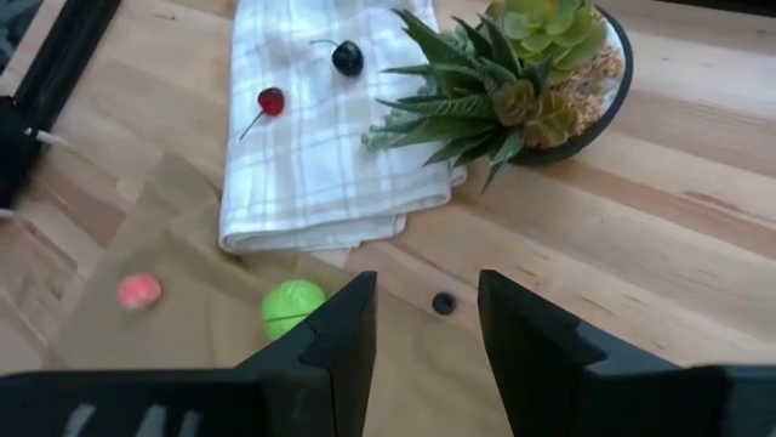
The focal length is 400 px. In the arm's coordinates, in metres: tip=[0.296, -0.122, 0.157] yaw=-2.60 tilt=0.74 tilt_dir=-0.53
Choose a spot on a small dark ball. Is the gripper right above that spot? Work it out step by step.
Small dark ball: at (445, 305)
Where the gripper would land: (511, 312)
Error right in the picture ~ -0.042 m
Error up in the picture ~ 0.006 m
Picture right, in the arm's axes = (cos(yaw), sin(yaw)) = (cos(-2.60), sin(-2.60)) = (-0.857, -0.516)
Picture up, in the arm's axes = (-sin(yaw), cos(yaw)) = (0.516, -0.857)
Move = error right * picture right + error up * picture up = -0.042 * (-0.857, -0.516) + 0.006 * (0.516, -0.857) = (0.039, 0.017) m
New position = tip + move = (0.296, -0.122) + (0.039, 0.017) = (0.335, -0.105) m
Distance to move = sqrt(0.039**2 + 0.017**2) = 0.043 m
Lined up (within 0.02 m)? 0.043 >= 0.02, so no
